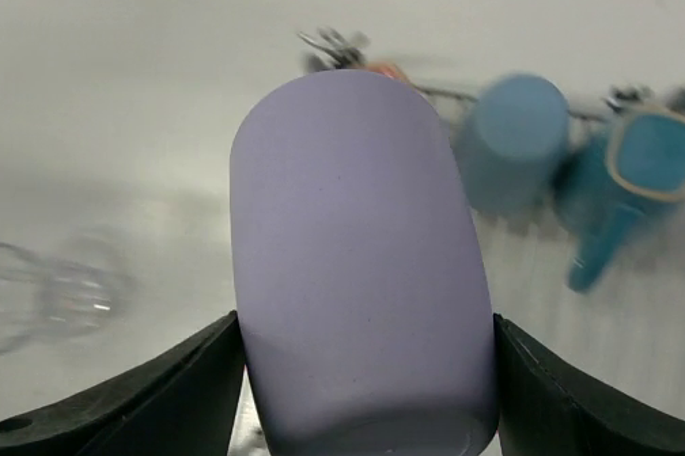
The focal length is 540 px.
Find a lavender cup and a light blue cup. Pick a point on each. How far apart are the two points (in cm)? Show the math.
Lavender cup: at (364, 282), depth ≈ 12.5 cm
Light blue cup: at (513, 139), depth ≈ 30.0 cm
Difference in the image plane ≈ 10.7 cm
Depth difference = 30.0 - 12.5 = 17.5 cm
Straight-line distance = sqrt(difference in the image plane^2 + depth difference^2) = sqrt(10.7^2 + 17.5^2) = 20.5 cm
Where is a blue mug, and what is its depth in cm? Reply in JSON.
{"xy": [632, 173], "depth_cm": 29.3}
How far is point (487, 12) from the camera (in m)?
0.464
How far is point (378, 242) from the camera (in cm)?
13.0
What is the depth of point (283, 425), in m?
0.122
